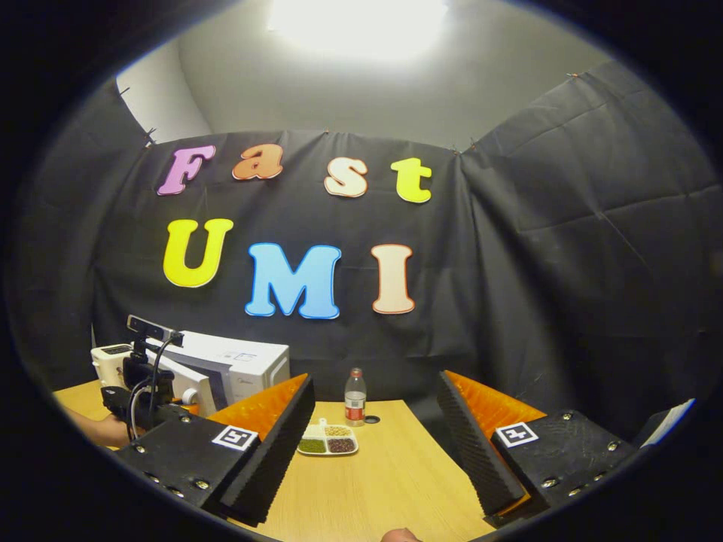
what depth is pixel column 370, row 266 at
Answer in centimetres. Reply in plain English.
The range from the camera to pixel column 370, row 266 is 92.3cm.

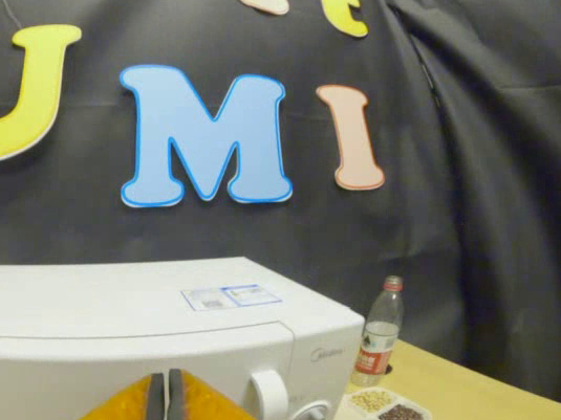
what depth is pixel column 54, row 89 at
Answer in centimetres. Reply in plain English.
The range from the camera to pixel column 54, row 89 is 47.6cm.

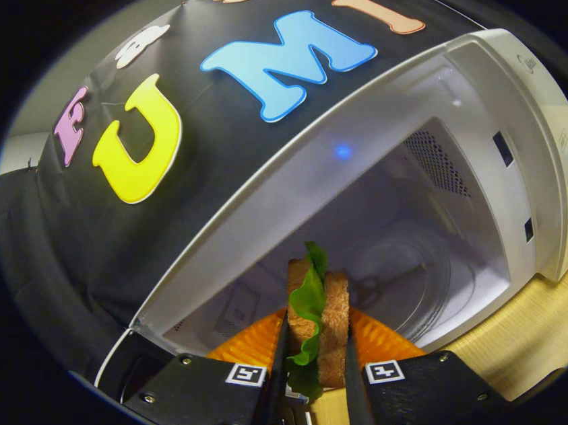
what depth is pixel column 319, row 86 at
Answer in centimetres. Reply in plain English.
The range from the camera to pixel column 319, row 86 is 36.8cm.

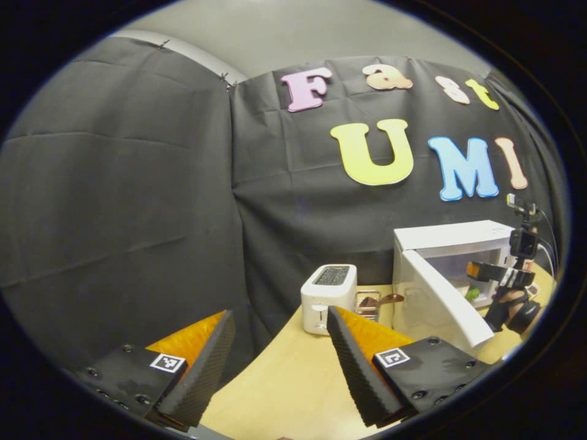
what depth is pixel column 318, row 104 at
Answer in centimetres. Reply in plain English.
The range from the camera to pixel column 318, row 104 is 83.3cm.

